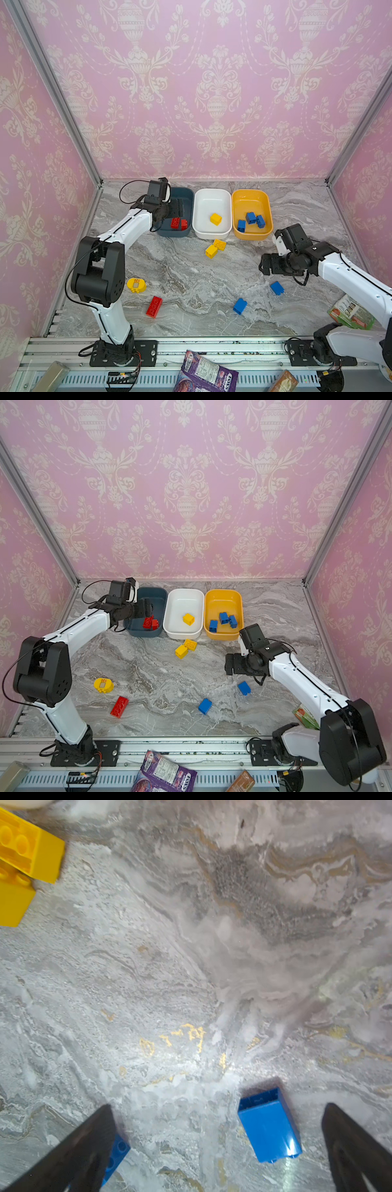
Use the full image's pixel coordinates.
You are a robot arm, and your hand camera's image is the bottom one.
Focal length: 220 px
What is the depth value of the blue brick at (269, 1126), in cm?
Its depth is about 15.1 cm.
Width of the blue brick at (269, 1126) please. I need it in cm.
3.4 cm, roughly.
